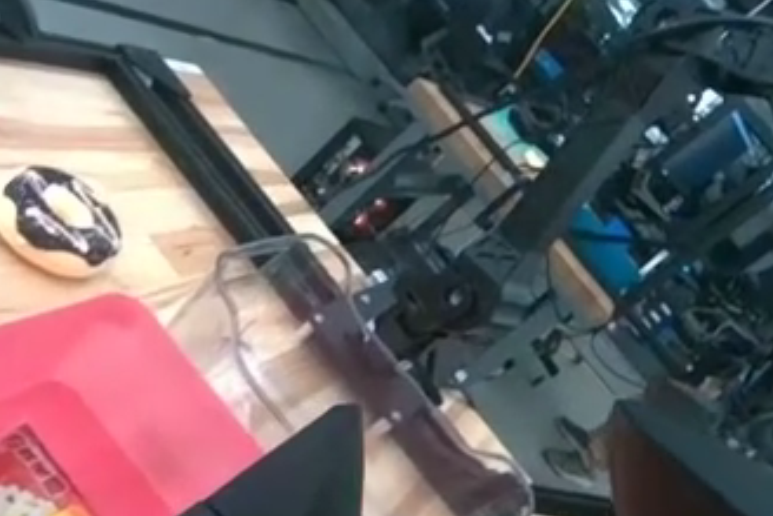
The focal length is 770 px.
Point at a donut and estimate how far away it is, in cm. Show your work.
Location: (57, 229)
Edge pixels: (9, 176), (101, 268)
Size in the image = √((101 - 9)² + (268 - 176)²) = 130 px
Physical size ≈ 7.8 cm
Distance = focal length · physical size / size in the image = 770 · 7.8 / 130 = 46.2 cm
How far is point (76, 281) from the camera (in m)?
0.506
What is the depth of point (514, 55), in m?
4.579
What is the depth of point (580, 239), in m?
2.136
